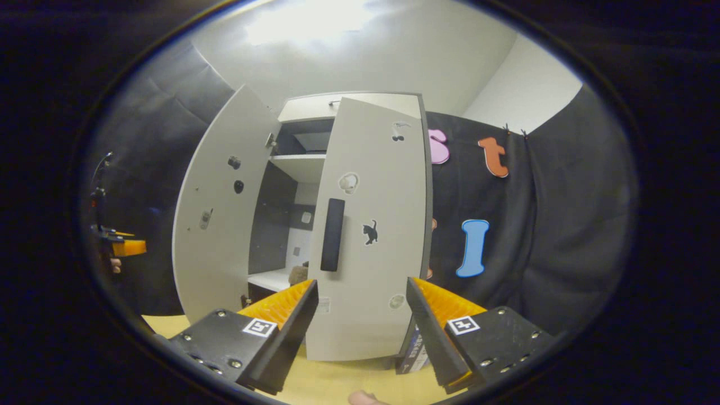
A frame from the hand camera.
How far into the scene is point column 247, row 314, counting from the camera in mm?
Answer:
Approximately 75 millimetres.
How far does the camera sit from point column 384, row 169 in mm?
Answer:
Close to 402 millimetres.
How far does the camera sit from point column 449, row 105 in mm?
Answer:
I'd say 1751 millimetres.
If you measured from the camera, how much farther would point column 438, row 116 be than point column 279, row 165 in mm?
Answer:
About 248 millimetres.
50 millimetres — is point column 279, row 323 closer than that to the camera?
Answer:
nope
How much distance lies between point column 438, row 116 and point column 384, row 169, point to point in mm?
Answer:
Estimated: 796 millimetres.
What's the distance from my viewpoint to point column 489, row 157 in mm?
Answer:
776 millimetres.
Measure how far point column 279, row 323 and point column 247, row 314 are from each other. Give it in mm.
Answer:
~24 millimetres
